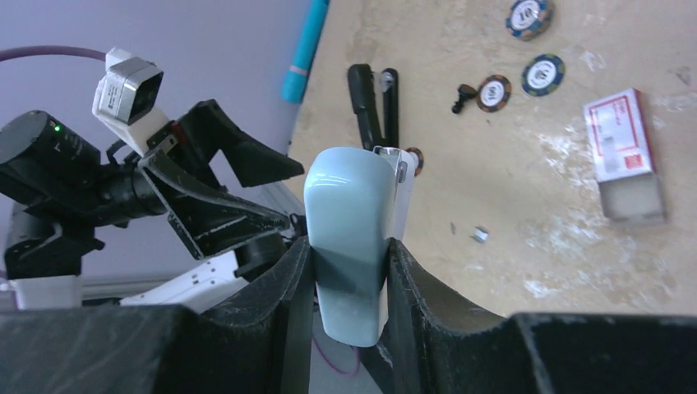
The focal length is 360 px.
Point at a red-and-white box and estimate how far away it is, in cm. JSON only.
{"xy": [625, 170], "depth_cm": 27.4}
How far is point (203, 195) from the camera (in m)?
0.283
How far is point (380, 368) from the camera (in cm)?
48.9
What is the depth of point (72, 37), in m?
0.538
